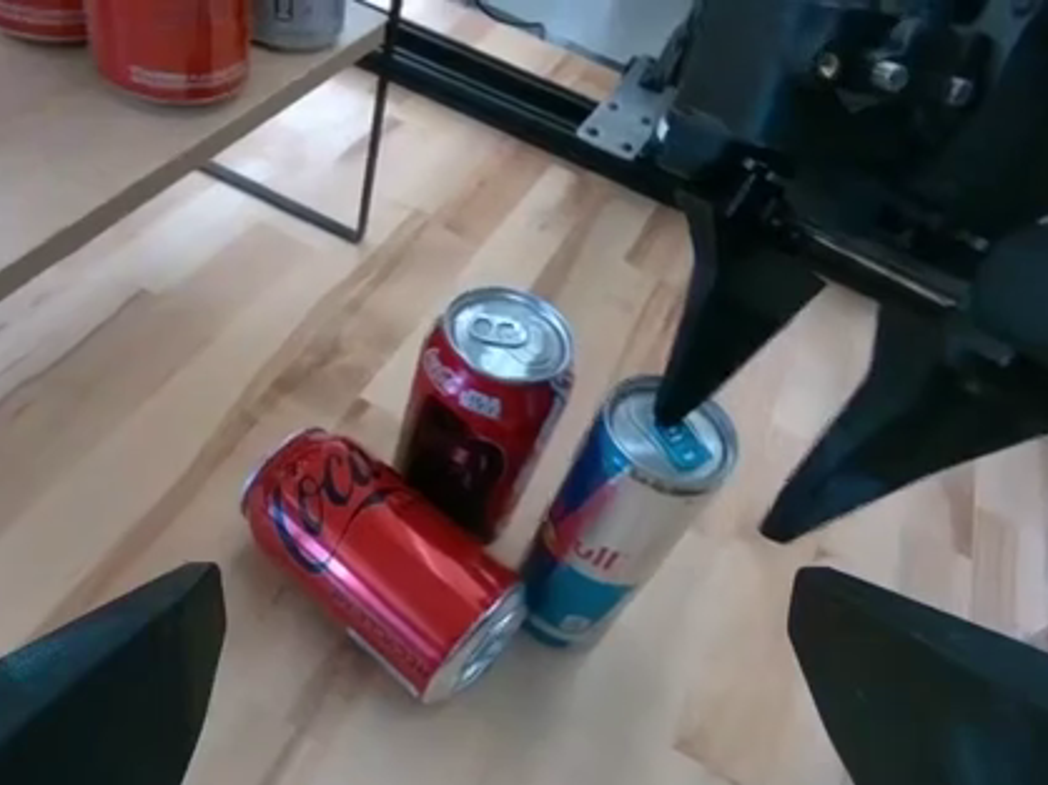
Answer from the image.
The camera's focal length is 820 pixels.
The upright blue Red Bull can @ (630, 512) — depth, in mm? 298
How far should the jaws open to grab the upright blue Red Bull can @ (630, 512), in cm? 4.8
